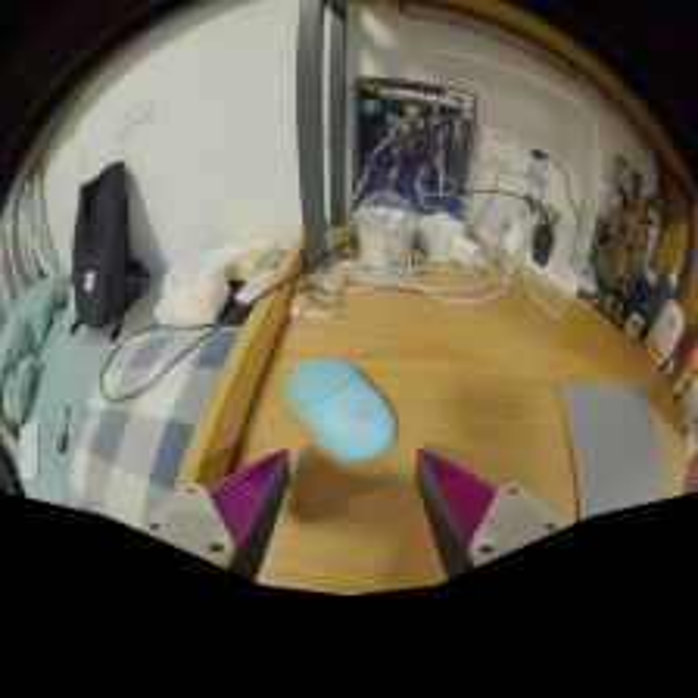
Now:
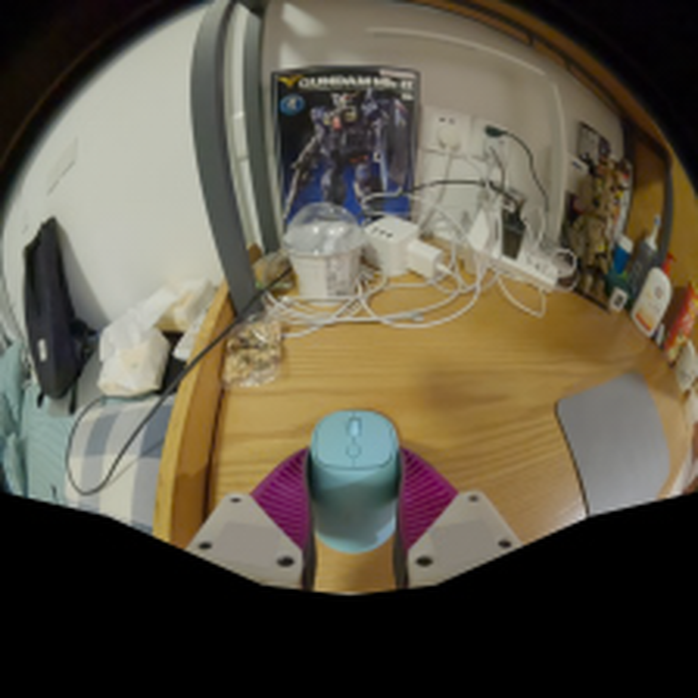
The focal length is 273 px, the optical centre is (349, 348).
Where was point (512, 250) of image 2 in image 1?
[541, 258]
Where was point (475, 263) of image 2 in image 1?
[507, 262]
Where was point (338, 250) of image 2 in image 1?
[397, 229]
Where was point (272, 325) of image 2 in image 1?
[336, 278]
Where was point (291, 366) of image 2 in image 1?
[347, 310]
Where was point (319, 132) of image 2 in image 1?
[392, 134]
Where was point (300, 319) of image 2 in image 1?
[359, 278]
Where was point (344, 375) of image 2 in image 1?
[388, 324]
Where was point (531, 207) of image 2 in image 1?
[564, 224]
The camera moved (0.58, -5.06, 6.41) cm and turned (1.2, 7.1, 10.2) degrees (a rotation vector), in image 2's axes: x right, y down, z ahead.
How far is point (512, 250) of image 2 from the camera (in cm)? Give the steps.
In image 1: (541, 258)
Lens distortion: too large to triangulate
Depth by eye ≈ 34.5 cm
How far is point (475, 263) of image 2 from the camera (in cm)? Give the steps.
In image 1: (507, 262)
Lens distortion: too large to triangulate
Depth by eye ≈ 33.3 cm
